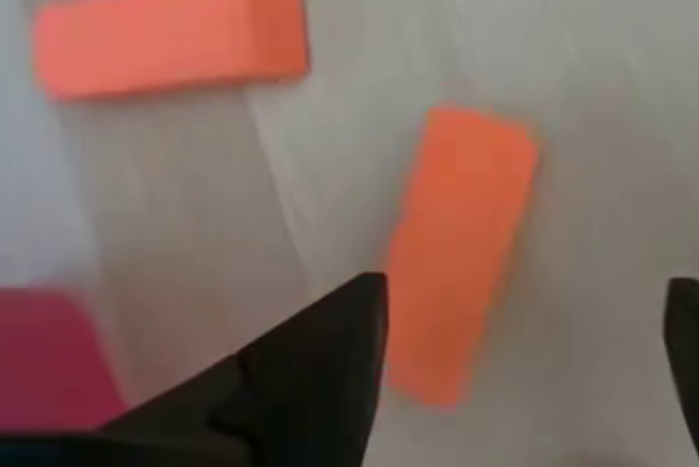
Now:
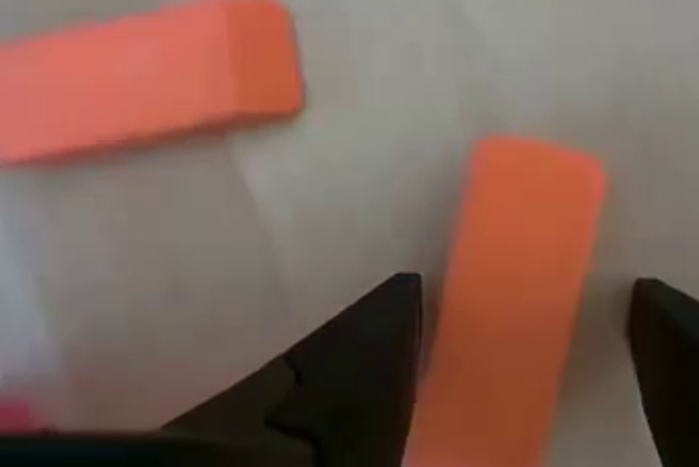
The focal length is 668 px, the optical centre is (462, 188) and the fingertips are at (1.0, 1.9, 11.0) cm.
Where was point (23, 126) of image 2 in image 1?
[80, 68]
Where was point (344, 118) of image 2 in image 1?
[340, 79]
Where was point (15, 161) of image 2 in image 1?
[72, 96]
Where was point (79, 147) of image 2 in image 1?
[123, 88]
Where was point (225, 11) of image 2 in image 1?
out of view
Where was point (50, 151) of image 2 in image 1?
[100, 90]
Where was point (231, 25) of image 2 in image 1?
out of view
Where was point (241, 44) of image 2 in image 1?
[258, 13]
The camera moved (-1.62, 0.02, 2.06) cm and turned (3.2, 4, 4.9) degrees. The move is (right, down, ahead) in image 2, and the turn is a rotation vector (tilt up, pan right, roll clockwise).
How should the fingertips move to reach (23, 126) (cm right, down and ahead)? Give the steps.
Same point in image 1: (80, 68)
Lens distortion: small
Without the rotation = (80, 68) rotated by (-3.2, -4, -4.9) degrees = (11, 138)
Shift in x = 11 − 23 = -12 px
Pixels from centre = 11 − 462 = -451 px
Depth = (focal length × move right − pixels from centre × move ahead) ÷ shift = (668 × (-1.62) − (-451) × 2.06) ÷ (-12) = (-1082.16 − (-929.06)) ÷ (-12) = -153.1 ÷ (-12) = 12.8 cm
Right of the camera = (x − centre x) × depth ÷ focal length = (23 − 462) × 12.8 ÷ 668 = -8.4 cm
Down from the camera = (y − centre y) × depth ÷ focal length = (126 − 188) × 12.8 ÷ 668 = -1.2 cm
From the fingertips = (right, down, depth) − fingertips = (-8.4, -1.2, 12.8) − (1.0, 1.9, 11.0) = (-9.4, -3.1, 1.8) cm
Would closing now pinch that exact spot? no
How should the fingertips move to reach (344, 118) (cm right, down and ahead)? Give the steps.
Same point in image 1: (340, 79)
Lens distortion: small
Without the rotation = (340, 79) rotated by (-3.2, -4, -4.9) degrees = (285, 128)
Shift in x = 285 − 344 = -59 px
Pixels from centre = 285 − 462 = -177 px
Depth = (focal length × move right − pixels from centre × move ahead) ÷ shift = (668 × (-1.62) − (-177) × 2.06) ÷ (-59) = (-1082.16 − (-364.62)) ÷ (-59) = -717.54 ÷ (-59) = 12.2 cm
Right of the camera = (x − centre x) × depth ÷ focal length = (344 − 462) × 12.2 ÷ 668 = -2.2 cm
Down from the camera = (y − centre y) × depth ÷ focal length = (118 − 188) × 12.2 ÷ 668 = -1.3 cm
From the fingertips = (right, down, depth) − fingertips = (-2.2, -1.3, 12.2) − (1.0, 1.9, 11.0) = (-3.2, -3.2, 1.2) cm
Would closing now pinch that exact spot? no
